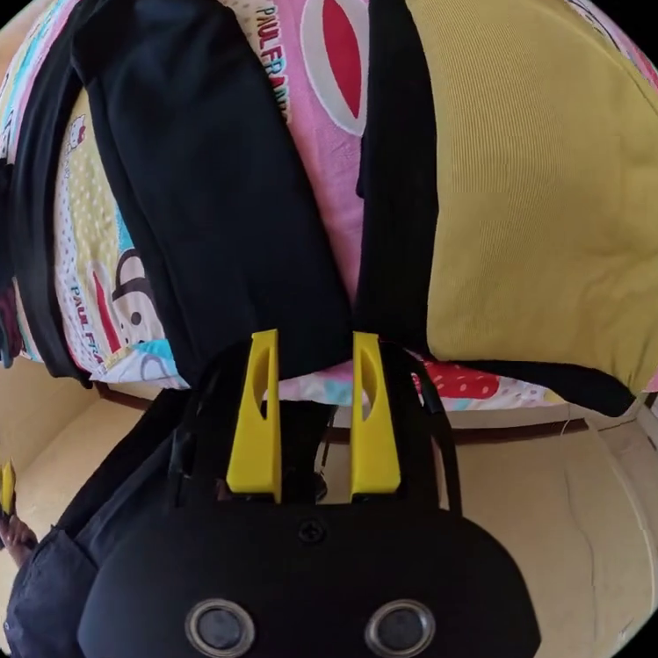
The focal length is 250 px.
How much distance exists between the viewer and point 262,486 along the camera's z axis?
2.19 inches

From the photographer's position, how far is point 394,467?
0.206 ft

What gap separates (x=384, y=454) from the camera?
0.066 meters

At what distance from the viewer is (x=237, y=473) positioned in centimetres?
5.8

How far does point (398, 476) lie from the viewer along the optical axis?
61mm

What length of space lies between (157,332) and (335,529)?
339 millimetres

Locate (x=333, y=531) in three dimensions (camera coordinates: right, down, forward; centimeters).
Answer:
(0.2, 4.3, 4.2)

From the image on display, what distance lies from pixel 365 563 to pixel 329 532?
10 mm

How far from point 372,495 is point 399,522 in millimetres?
14

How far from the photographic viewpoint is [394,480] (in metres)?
0.060

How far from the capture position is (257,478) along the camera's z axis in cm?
5.7

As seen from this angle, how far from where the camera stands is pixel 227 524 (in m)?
0.041

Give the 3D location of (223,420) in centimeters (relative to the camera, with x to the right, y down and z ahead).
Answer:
(-3.4, 3.0, 7.2)

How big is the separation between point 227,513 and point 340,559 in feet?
0.090

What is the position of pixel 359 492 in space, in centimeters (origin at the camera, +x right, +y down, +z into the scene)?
(0.9, 4.4, 5.8)

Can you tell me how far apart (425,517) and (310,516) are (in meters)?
0.027

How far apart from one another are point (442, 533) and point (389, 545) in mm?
13

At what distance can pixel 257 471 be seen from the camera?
0.194 feet
